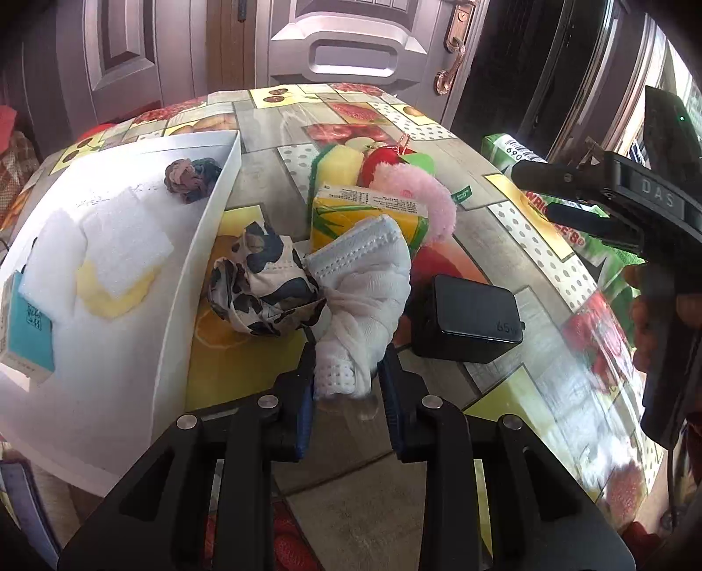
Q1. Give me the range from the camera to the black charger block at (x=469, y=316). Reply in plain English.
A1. Approximately 142 millimetres.

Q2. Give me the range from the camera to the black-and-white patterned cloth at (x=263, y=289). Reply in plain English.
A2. Approximately 118 millimetres.

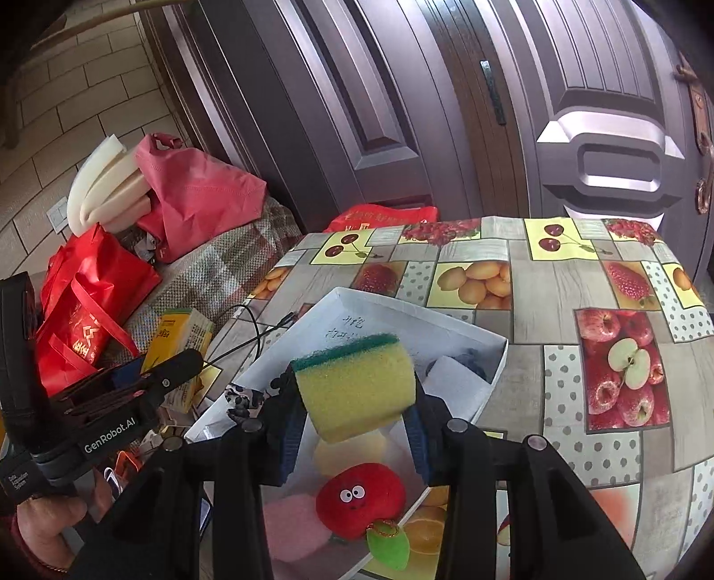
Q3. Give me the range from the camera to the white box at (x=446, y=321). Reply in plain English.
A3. Approximately 285 millimetres.

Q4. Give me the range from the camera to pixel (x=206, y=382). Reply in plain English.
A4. Approximately 395 millimetres.

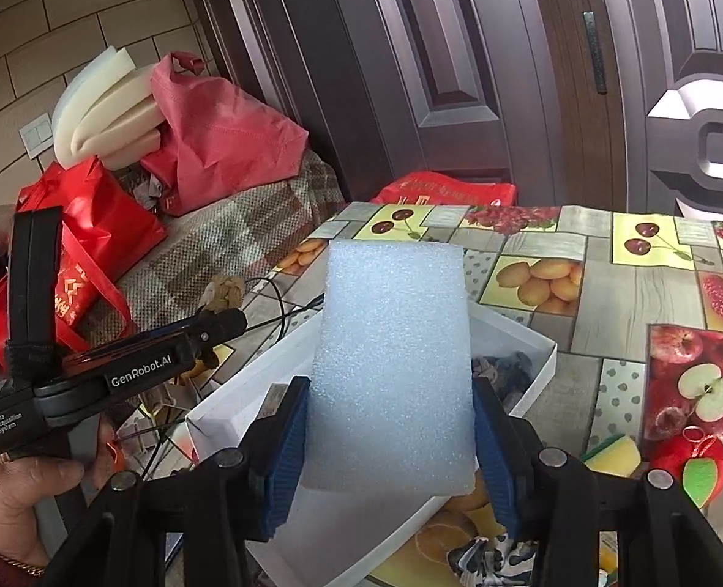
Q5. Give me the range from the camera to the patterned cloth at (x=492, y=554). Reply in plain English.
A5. Approximately 180 millimetres.

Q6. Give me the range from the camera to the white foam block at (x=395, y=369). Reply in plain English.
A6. Approximately 113 millimetres.

